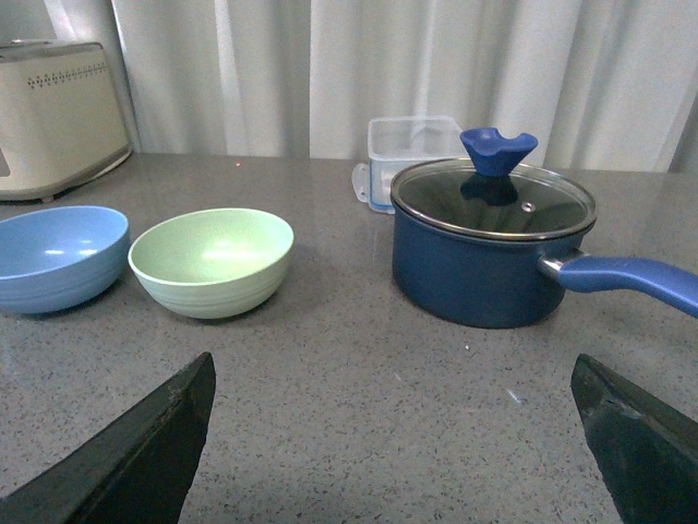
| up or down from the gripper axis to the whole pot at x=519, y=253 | down |
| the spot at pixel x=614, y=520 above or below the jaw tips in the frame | below |
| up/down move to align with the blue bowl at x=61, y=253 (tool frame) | 12.8 cm down |
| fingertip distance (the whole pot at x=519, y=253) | 23.7 cm |
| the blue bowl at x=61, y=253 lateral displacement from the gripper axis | 28.8 cm left |
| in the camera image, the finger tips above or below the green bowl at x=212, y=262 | below |
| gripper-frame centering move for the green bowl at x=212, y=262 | 14.1 cm left, 13.5 cm down |
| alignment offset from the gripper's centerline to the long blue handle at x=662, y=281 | 17.0 cm right, 6.0 cm down |
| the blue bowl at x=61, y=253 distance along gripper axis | 29.0 cm |
